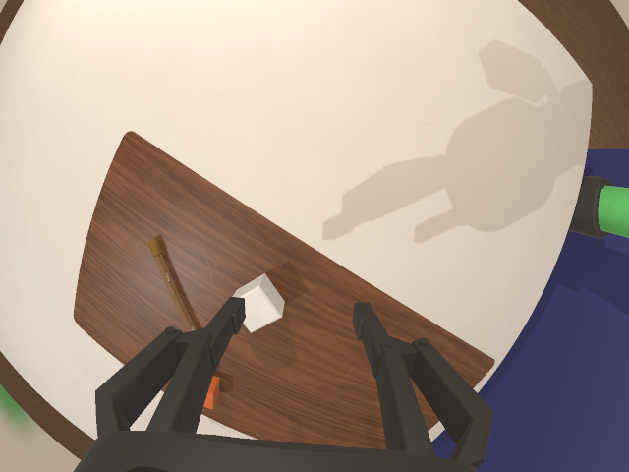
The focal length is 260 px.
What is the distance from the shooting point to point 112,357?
22.8 centimetres

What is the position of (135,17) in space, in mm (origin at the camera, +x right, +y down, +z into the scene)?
(-191, -233, 154)

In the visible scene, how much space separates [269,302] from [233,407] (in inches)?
6.75

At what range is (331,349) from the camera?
0.749 ft

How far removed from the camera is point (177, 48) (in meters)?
0.169

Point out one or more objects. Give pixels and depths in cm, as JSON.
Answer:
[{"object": "block", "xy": [260, 303], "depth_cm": 18.4}, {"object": "pencil", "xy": [171, 284], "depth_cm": 20.3}]

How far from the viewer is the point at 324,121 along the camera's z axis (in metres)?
0.190

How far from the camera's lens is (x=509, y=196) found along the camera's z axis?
8.11 inches

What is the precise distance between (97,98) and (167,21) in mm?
106

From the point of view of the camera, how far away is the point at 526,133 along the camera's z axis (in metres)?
0.193

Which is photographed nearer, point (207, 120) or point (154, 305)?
point (207, 120)

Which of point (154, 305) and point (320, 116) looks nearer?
point (320, 116)

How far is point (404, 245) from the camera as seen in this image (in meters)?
0.211

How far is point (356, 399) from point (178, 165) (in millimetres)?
295

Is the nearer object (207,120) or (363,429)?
(207,120)

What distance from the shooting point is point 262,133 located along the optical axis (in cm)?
19.0

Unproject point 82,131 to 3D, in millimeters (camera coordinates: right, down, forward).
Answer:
(-245, -110, 177)

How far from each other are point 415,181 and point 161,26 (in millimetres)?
287
